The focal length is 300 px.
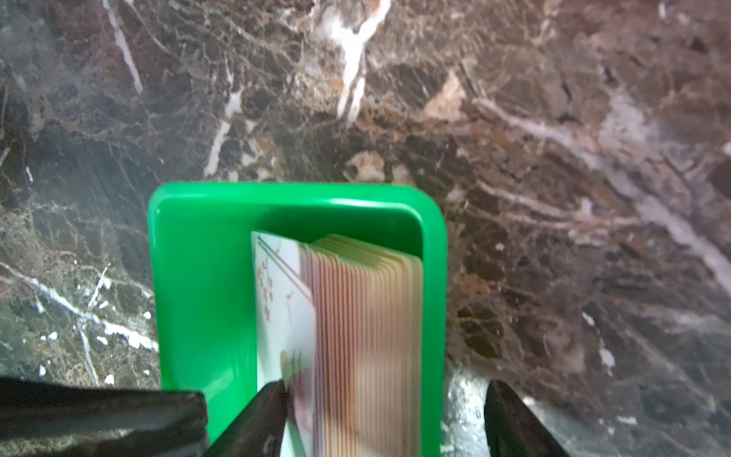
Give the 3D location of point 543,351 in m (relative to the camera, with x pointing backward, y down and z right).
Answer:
(-0.100, 0.039, 0.061)

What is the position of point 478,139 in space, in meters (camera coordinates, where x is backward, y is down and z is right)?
(-0.100, -0.028, 0.038)

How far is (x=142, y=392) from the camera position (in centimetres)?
9.7

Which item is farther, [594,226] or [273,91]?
[273,91]

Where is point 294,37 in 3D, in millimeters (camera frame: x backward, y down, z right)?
(-121, -71, -28)

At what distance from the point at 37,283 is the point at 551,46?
307 mm

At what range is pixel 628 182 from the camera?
86 mm

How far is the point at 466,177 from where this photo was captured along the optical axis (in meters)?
0.10

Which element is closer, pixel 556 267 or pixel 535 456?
pixel 535 456

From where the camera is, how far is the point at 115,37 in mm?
158

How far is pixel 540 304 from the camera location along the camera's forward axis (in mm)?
99

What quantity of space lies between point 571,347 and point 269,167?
0.428ft

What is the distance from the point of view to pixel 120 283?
0.18 m

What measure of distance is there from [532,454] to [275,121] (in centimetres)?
13.1

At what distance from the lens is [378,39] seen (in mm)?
109

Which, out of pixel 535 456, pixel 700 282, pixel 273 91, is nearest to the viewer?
pixel 535 456

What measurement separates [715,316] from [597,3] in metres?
0.09

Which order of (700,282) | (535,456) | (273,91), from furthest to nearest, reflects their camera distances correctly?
(273,91), (700,282), (535,456)

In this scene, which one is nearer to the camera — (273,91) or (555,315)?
(555,315)

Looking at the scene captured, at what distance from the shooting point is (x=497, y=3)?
0.09m

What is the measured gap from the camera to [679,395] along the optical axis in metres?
0.09

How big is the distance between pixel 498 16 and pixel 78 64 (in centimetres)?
21.1

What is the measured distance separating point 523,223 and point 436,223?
0.135ft
